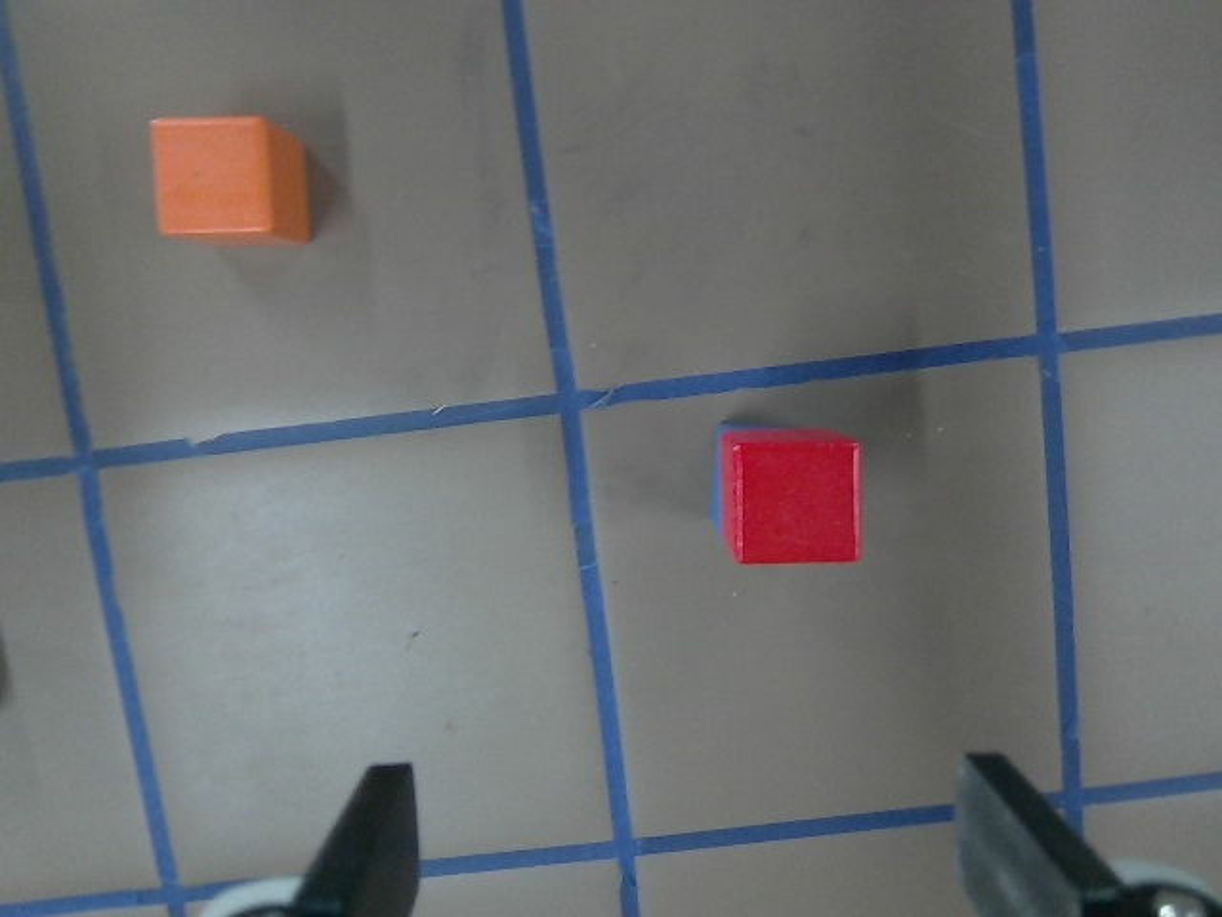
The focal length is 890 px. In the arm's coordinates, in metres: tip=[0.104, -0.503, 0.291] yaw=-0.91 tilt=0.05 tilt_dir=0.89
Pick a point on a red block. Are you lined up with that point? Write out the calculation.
Red block: at (791, 482)
Spot straight below the gripper: (647, 536)
Error right in the image ≈ 0.055 m
Error up in the image ≈ 0.035 m
Image right, in the arm's axes = (cos(yaw), sin(yaw)) = (cos(-0.91), sin(-0.91)) = (0.614, -0.790)
Image up, in the arm's axes = (-sin(yaw), cos(yaw)) = (0.790, 0.614)
Move = error right × image right + error up × image up = 0.055 × (0.614, -0.790) + 0.035 × (0.790, 0.614) = (0.061, -0.022) m
New position = tip + move = (0.104, -0.503) + (0.061, -0.022) = (0.165, -0.525) m
Length of the move = √(0.061² + (-0.022)²) = 0.065 m
Lined up (within 0.02 m)? 0.065 ≥ 0.02, so no
